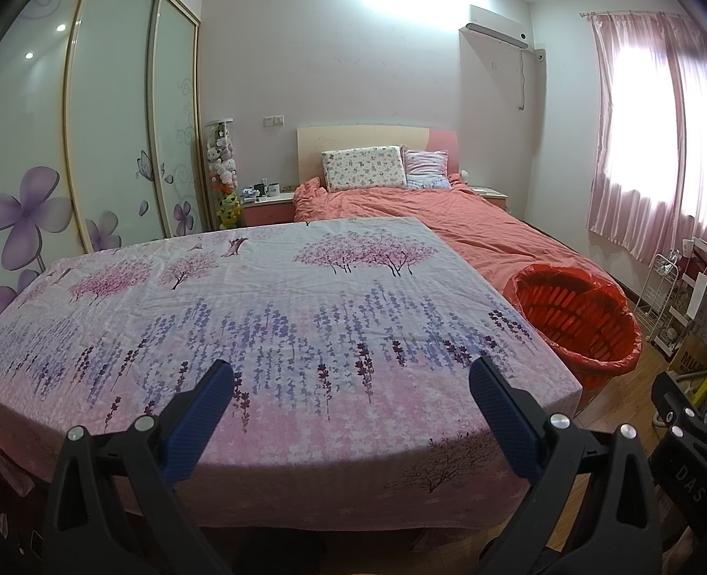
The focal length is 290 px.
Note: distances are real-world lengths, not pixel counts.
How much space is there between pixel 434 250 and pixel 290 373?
35.9 cm

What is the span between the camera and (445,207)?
1.776 m

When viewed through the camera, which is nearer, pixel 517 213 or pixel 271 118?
pixel 271 118

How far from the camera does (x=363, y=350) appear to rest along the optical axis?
29.3cm

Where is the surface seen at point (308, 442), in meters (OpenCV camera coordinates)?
(-0.034, 0.120, 0.197)

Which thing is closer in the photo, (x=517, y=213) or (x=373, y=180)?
(x=373, y=180)

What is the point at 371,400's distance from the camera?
236 millimetres

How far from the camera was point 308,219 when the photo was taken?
1.530m

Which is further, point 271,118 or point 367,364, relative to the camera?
point 271,118

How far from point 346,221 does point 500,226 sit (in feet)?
3.847

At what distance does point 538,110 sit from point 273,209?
2997mm

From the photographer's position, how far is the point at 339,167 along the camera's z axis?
2085mm

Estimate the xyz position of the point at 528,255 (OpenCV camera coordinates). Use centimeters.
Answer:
(79.1, -14.2, 111.5)

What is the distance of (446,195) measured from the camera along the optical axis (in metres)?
2.026

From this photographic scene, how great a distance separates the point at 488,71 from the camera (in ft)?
6.637

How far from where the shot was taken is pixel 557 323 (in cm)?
48.2

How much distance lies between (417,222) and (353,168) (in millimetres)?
1638

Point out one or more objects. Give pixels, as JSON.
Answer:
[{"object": "wardrobe", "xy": [113, 134]}]
